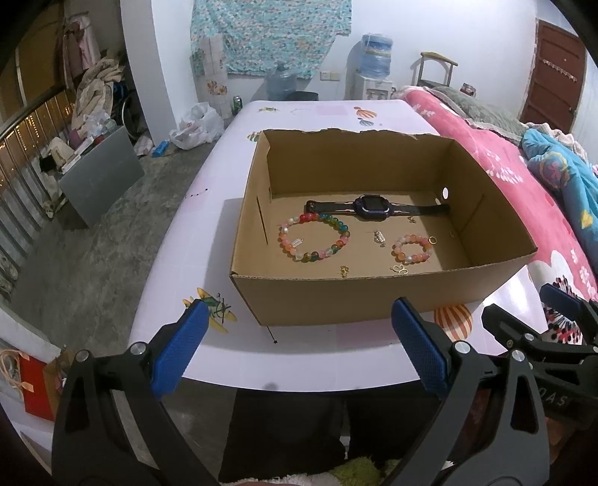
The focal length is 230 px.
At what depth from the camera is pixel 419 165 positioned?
0.321 metres

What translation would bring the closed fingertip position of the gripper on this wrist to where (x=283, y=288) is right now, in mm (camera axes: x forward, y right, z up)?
(22, -11, 1)

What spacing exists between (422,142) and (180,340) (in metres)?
0.365

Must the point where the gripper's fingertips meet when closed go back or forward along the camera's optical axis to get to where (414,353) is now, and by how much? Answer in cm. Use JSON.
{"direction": "back", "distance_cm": 5.3}

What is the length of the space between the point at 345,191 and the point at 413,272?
167 mm

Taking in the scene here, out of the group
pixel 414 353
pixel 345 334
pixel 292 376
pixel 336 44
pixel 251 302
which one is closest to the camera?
pixel 414 353

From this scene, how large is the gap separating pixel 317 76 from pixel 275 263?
198.5 centimetres

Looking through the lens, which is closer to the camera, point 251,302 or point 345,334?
point 251,302

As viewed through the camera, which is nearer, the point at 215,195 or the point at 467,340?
the point at 467,340

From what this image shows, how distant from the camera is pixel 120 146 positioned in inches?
39.12

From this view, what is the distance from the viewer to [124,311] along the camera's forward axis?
0.688 metres

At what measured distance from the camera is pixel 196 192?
374 mm

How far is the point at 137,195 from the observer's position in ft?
3.691

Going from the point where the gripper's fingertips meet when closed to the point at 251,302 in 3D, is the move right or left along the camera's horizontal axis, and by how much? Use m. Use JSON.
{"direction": "left", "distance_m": 0.038}

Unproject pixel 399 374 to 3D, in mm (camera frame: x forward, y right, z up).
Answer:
(193, 103, -142)

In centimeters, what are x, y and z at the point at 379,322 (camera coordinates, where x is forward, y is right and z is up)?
(23.1, 8.7, -9.2)

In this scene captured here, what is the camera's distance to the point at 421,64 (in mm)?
1393

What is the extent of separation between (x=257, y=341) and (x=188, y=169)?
133.4 centimetres

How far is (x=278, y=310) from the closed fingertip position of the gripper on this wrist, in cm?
6.8

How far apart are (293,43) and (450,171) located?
186.1 centimetres

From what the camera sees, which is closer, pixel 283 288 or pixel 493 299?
pixel 283 288

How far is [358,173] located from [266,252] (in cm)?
18.2

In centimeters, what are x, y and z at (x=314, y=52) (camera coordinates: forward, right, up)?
(145.1, 11.3, 154.9)

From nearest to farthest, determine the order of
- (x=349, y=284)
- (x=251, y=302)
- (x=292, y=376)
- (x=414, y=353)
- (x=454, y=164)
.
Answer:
(x=414, y=353) < (x=349, y=284) < (x=251, y=302) < (x=292, y=376) < (x=454, y=164)

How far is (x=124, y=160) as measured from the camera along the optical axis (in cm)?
106.8

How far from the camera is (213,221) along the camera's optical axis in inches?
12.92

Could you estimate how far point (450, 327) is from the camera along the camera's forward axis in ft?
0.707
